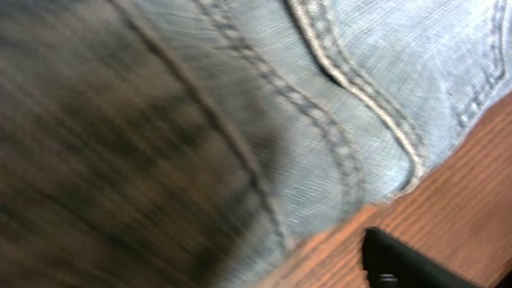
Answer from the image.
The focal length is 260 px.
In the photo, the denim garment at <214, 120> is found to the left of the gripper.
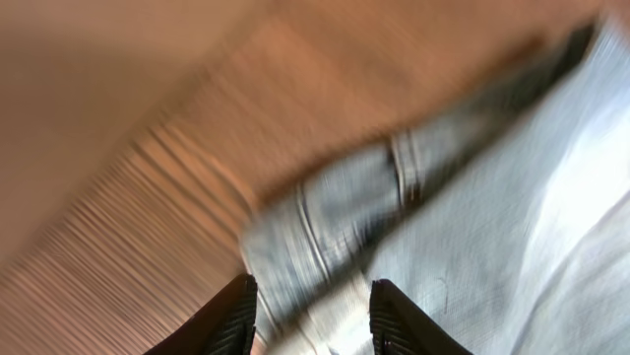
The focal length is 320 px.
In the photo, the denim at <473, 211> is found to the right of the gripper.
